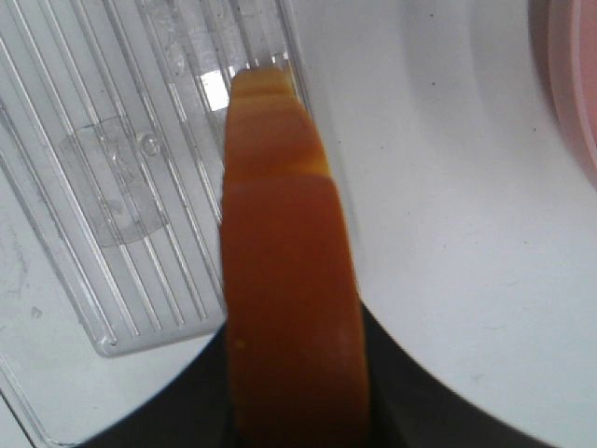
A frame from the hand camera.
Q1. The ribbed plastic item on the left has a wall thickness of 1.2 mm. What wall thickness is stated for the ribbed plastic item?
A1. Its stated wall thickness is 1.2 mm.

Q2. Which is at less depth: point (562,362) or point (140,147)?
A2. point (140,147)

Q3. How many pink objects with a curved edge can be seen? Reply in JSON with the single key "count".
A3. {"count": 1}

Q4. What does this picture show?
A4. A close-up view past an orange-brown gripper finger shows a pale surface with a ribbed, clear plastic tray-like item on the left and part of a pink, curved object on the right.

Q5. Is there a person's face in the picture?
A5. No, there isn't.

